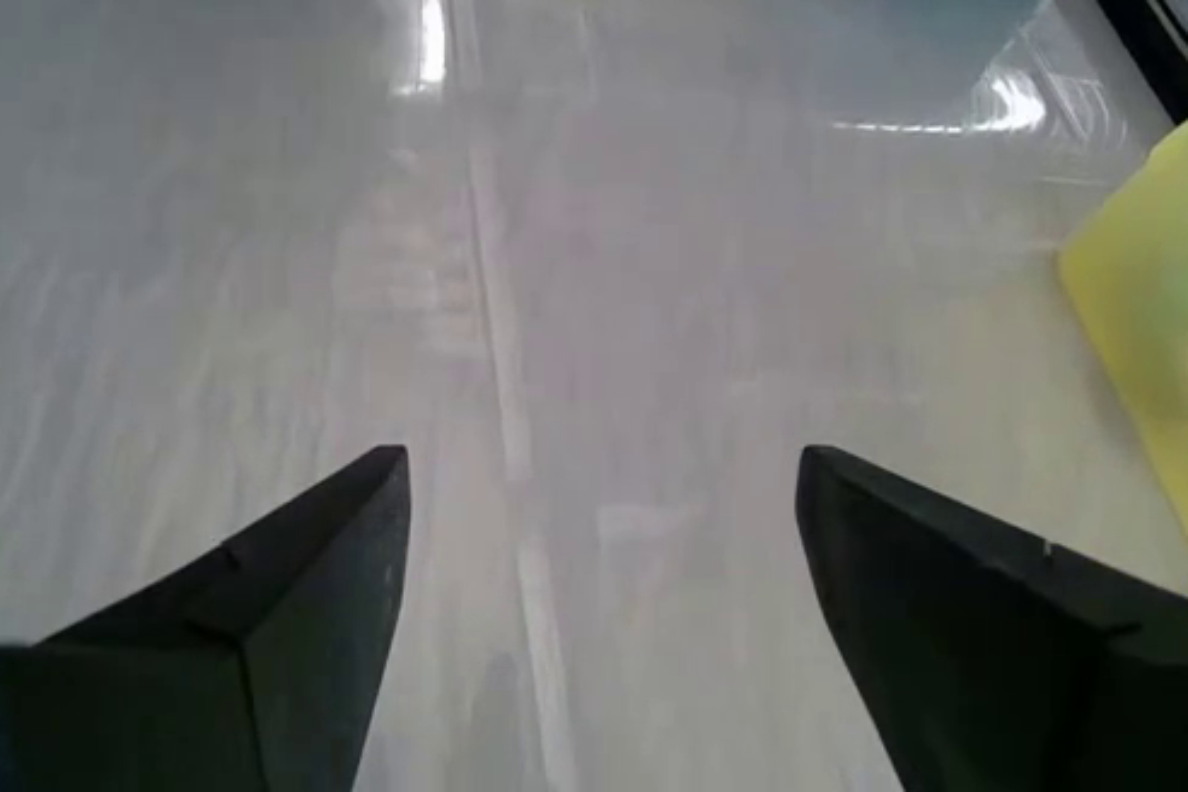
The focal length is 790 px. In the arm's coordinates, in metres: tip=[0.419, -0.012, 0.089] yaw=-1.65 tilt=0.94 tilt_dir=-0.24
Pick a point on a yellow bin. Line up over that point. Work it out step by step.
Yellow bin: pixel (1181, 257)
Spot straight below the gripper: (479, 631)
Offset right in the image ~ 0.212 m
Offset up in the image ~ 0.115 m
Image right, in the arm's axes = (cos(yaw), sin(yaw)) = (cos(-1.65), sin(-1.65)) = (-0.079, -0.997)
Image up, in the arm's axes = (-sin(yaw), cos(yaw)) = (0.997, -0.079)
Move = offset right * image right + offset up * image up = 0.212 * (-0.079, -0.997) + 0.115 * (0.997, -0.079) = (0.098, -0.220) m
Target = tip + move = (0.419, -0.012) + (0.098, -0.220) = (0.517, -0.232) m
Distance to move = sqrt(0.098**2 + (-0.220)**2) = 0.241 m
Lined up before the move (within 0.02 m)? 0.241 >= 0.02, so no
